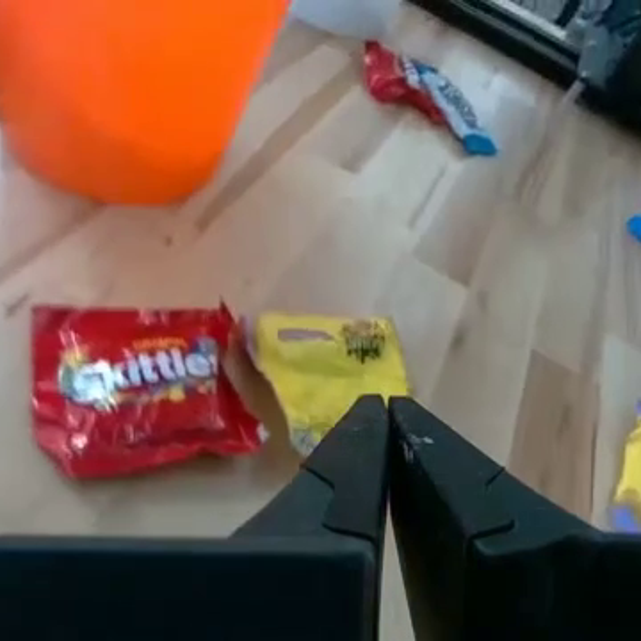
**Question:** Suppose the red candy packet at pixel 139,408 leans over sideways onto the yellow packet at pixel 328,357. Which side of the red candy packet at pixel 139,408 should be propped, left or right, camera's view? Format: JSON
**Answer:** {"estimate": "right"}

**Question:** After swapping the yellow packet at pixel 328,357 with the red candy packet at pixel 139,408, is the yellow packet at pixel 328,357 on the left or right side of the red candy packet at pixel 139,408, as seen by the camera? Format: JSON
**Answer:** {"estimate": "left"}

